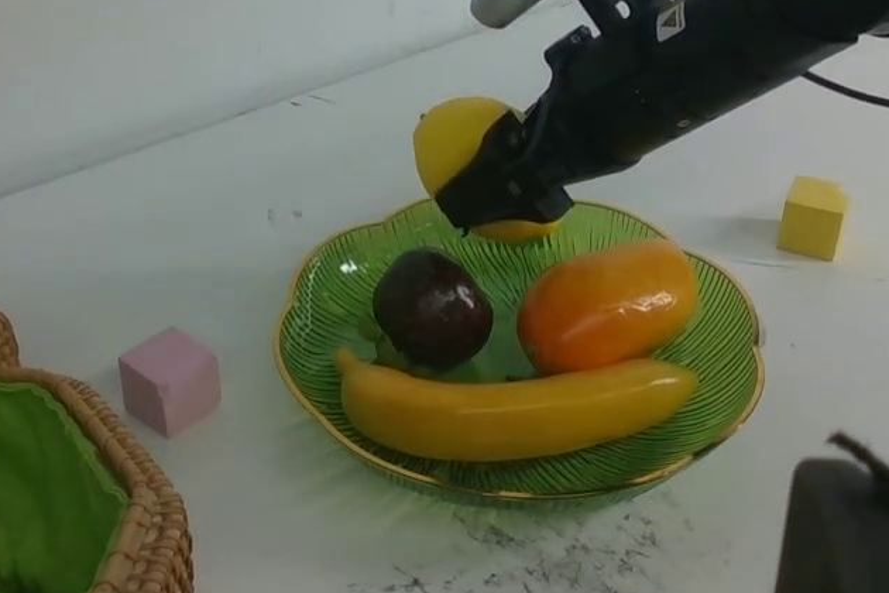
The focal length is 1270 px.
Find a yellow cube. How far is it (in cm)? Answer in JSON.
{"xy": [816, 208], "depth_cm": 77.1}
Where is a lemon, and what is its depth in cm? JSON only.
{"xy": [452, 127], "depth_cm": 66.9}
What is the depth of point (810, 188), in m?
0.788
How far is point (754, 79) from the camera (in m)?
0.557
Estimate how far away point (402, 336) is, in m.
0.637
